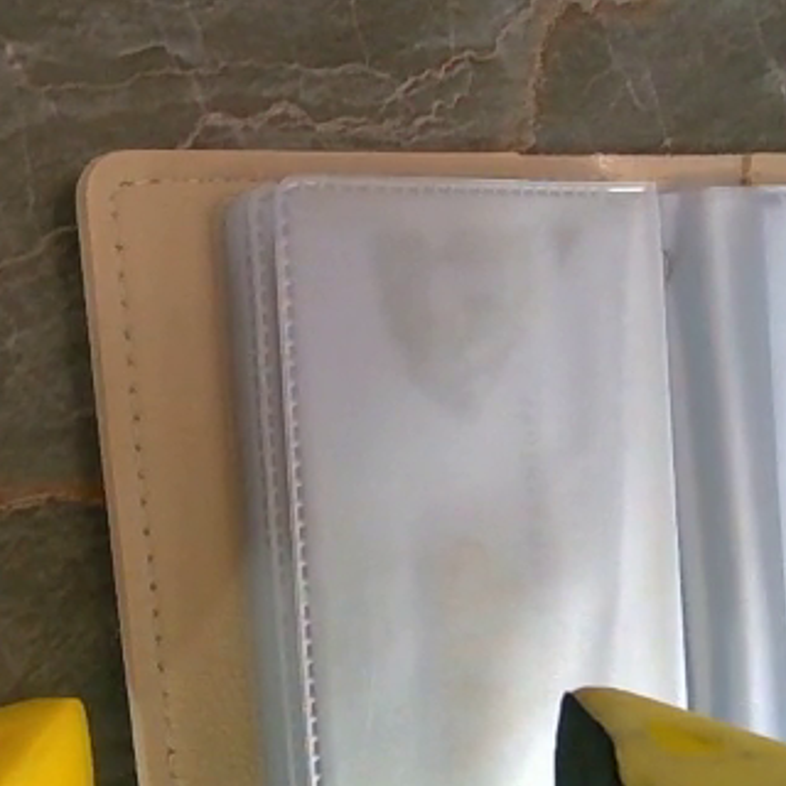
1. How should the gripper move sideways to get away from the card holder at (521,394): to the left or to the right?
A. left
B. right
A. left
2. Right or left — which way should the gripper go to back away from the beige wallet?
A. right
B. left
A. right
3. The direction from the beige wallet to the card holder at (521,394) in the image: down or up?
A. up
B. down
B. down
